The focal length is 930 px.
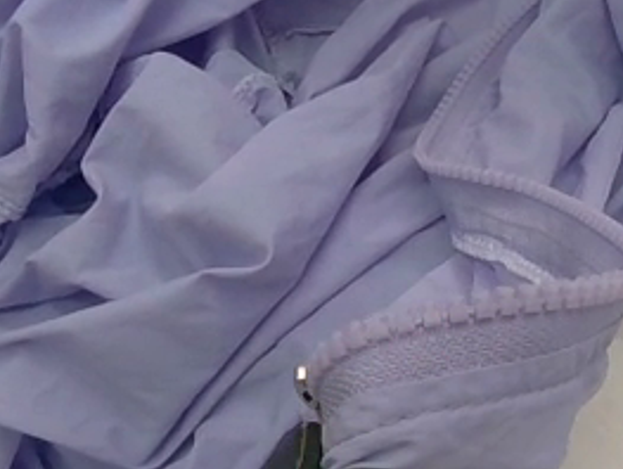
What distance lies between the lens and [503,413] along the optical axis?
0.425 ft

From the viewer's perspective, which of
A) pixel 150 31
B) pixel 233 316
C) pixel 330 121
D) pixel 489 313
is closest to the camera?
pixel 489 313

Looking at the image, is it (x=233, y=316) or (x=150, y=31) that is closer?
(x=233, y=316)

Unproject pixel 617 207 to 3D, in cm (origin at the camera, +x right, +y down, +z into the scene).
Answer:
(8.9, -0.8, 26.7)

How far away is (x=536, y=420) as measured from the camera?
0.439ft

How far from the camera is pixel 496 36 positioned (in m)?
0.308

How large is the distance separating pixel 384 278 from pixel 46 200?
123 mm

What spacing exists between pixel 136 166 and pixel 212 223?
0.041 metres

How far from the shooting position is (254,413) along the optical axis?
27.9cm

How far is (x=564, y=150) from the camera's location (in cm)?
27.0

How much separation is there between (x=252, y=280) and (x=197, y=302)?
0.055ft

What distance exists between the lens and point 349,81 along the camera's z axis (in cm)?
33.6

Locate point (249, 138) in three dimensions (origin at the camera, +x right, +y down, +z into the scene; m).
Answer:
(-0.019, -0.029, 0.298)

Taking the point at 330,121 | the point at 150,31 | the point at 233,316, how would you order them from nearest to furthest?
the point at 233,316 < the point at 330,121 < the point at 150,31

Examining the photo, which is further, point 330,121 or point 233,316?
point 330,121

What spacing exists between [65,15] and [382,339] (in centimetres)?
23.7

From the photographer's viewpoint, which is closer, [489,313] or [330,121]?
[489,313]

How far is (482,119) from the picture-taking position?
291mm

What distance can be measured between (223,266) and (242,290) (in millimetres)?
13

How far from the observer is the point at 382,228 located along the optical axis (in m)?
0.294

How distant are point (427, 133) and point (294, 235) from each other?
0.052m

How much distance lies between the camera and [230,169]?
0.931ft

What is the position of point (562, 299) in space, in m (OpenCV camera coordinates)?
(0.035, 0.009, 0.128)
